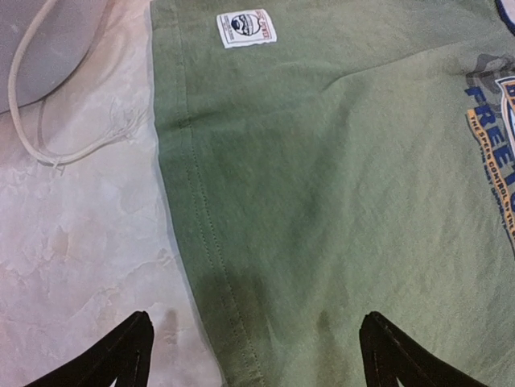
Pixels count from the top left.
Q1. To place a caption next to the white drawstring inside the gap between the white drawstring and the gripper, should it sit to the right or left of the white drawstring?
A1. Right

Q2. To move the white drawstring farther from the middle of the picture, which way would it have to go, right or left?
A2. Left

